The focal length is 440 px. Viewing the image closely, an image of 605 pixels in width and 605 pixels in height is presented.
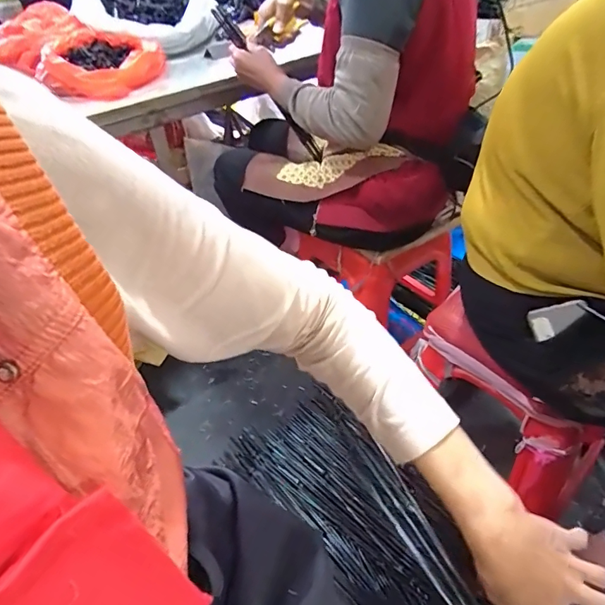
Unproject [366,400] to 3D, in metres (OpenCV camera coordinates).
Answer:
(0.054, 0.081, 0.365)

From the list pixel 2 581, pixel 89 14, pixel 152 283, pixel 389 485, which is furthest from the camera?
pixel 89 14

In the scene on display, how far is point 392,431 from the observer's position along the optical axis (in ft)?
1.16

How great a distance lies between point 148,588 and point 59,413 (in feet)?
0.24

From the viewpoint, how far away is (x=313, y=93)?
2.565 ft

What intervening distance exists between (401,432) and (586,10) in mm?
495

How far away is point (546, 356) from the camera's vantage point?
592mm

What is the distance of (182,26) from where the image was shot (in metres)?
1.19

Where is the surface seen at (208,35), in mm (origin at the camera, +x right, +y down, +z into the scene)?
(-256, -730, 1220)

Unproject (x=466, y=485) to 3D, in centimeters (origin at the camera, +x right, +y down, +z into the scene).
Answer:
(12.6, 13.9, 33.3)

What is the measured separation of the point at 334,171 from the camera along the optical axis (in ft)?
2.98

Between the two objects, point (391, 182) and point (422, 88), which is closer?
point (391, 182)

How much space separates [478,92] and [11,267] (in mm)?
1734

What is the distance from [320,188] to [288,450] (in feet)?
1.92

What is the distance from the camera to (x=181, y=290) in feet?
0.83

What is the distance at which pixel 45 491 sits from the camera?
150 mm

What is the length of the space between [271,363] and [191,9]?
1.00 m

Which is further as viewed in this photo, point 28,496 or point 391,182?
point 391,182

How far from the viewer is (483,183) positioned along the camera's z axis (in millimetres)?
631

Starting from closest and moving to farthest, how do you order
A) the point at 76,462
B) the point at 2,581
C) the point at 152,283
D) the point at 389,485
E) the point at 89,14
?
the point at 2,581, the point at 76,462, the point at 152,283, the point at 389,485, the point at 89,14

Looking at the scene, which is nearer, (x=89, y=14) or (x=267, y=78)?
(x=267, y=78)

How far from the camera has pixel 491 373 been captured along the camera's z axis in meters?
0.74

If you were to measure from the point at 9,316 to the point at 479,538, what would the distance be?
33.9 centimetres
